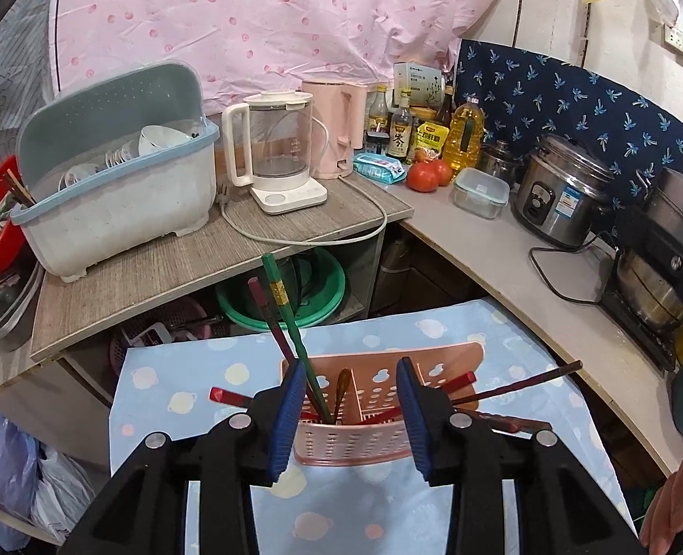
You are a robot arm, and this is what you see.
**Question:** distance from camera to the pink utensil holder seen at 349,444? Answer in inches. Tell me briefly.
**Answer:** Maybe 9.1 inches.

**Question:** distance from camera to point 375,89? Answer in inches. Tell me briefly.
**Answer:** Maybe 32.4 inches.

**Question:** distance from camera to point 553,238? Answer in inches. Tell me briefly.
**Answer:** Maybe 24.1 inches.

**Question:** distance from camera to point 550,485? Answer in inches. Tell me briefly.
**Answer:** Maybe 1.7 inches.

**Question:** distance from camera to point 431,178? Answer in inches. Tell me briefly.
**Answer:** Maybe 28.4 inches.

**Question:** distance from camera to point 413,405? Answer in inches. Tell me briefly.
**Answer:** Maybe 3.5 inches.

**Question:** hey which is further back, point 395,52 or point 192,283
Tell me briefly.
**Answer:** Point 395,52 lies farther out.

